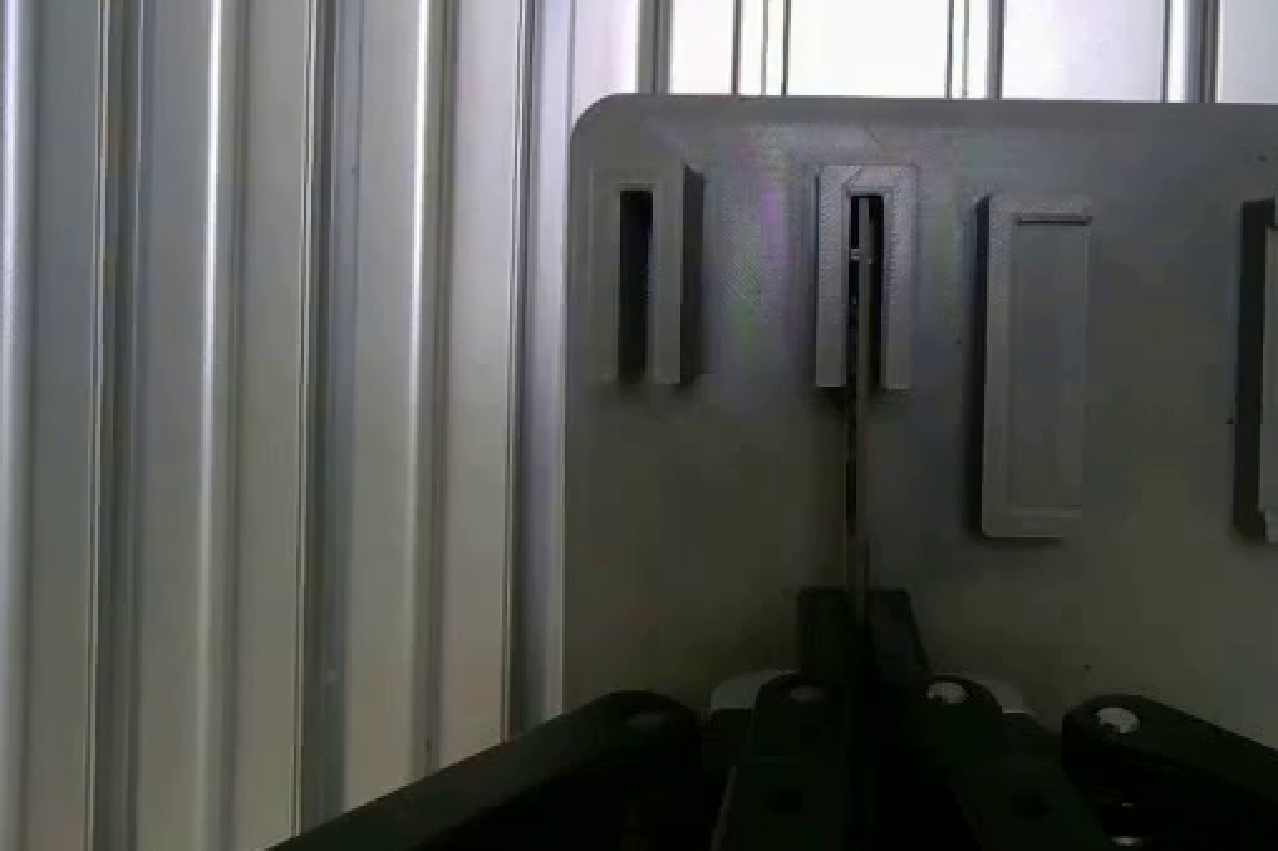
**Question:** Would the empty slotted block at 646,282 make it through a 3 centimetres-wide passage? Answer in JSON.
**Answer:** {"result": true}

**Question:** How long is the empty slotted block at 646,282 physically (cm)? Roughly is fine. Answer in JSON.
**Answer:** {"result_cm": 3}

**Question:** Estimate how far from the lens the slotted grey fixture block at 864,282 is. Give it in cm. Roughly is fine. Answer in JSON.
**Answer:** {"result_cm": 15}

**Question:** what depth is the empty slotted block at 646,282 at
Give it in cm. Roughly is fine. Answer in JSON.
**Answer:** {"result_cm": 16}

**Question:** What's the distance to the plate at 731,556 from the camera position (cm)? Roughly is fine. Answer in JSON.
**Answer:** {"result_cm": 18}

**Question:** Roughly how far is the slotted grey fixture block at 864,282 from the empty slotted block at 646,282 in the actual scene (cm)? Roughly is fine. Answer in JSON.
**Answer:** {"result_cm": 3}

